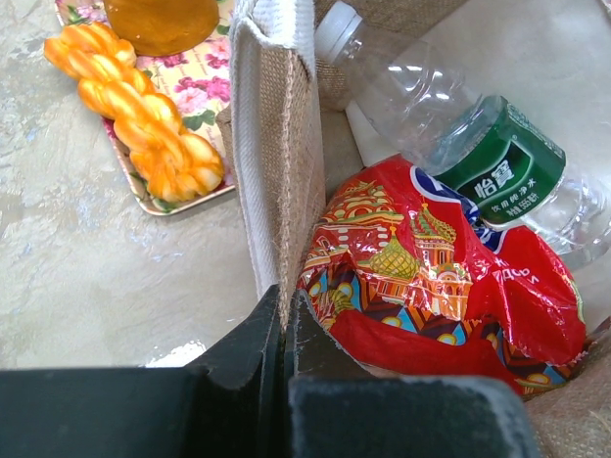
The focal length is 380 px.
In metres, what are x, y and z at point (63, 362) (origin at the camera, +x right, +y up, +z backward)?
(-0.188, -0.103, -0.293)

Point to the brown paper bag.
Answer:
(274, 171)

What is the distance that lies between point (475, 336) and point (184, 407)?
0.543 ft

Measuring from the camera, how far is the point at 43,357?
29.3 cm

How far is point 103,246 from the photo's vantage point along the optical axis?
12.95 inches

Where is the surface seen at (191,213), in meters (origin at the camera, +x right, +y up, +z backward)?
(-0.103, 0.014, -0.346)

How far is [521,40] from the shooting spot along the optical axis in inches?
8.92

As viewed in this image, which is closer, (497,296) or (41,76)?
(497,296)

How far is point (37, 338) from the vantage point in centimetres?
29.8

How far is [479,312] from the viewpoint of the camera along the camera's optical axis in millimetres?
170

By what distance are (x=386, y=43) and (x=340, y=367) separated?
0.667 feet

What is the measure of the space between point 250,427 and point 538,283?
0.164m

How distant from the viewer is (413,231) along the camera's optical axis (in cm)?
18.6

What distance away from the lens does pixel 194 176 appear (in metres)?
0.330

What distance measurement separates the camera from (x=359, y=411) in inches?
1.25

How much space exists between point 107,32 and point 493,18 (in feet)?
1.158

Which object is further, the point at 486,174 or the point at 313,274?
the point at 486,174

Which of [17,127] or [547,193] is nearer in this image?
[547,193]
